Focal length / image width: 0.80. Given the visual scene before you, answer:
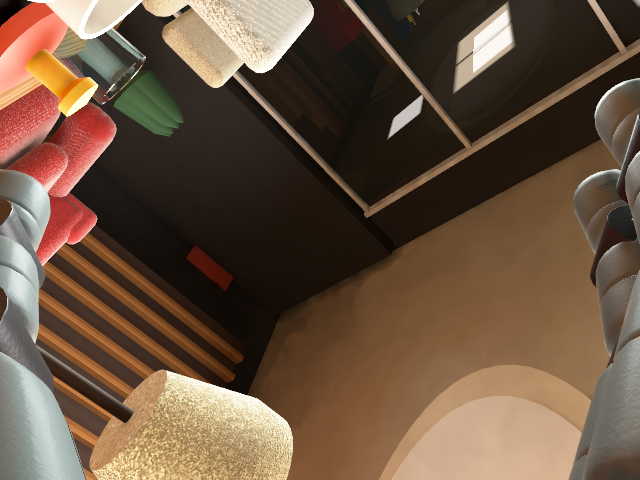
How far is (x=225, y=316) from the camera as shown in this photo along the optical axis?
19.598ft

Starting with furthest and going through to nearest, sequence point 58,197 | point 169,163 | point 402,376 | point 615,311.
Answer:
point 169,163 → point 402,376 → point 58,197 → point 615,311

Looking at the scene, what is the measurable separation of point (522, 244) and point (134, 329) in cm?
327.3

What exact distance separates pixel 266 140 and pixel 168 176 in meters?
1.27

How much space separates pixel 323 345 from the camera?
17.199 feet

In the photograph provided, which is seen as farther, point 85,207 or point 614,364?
point 85,207

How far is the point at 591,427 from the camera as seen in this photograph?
0.249 feet

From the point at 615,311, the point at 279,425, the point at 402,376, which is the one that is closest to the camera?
the point at 615,311

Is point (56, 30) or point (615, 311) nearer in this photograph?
point (615, 311)

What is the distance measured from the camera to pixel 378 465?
353.3 centimetres

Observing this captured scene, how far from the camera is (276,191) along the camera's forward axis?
5212 mm

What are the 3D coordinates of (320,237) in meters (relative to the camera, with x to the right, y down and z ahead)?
(0.005, -0.026, 5.456)

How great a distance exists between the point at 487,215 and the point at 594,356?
6.581ft

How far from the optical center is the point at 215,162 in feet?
16.96

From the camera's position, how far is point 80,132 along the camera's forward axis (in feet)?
9.58

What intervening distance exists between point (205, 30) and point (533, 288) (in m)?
2.80

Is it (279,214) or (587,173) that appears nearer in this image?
(587,173)

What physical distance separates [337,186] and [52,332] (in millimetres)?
2835

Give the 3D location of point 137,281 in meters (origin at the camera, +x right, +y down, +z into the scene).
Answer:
(-1.647, 0.374, 4.656)

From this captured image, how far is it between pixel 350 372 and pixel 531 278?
175.3 cm

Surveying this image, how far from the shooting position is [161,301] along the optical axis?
4757 mm

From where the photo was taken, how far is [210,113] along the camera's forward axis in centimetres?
482.1

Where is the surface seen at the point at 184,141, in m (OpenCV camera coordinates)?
(-1.339, -0.973, 5.100)
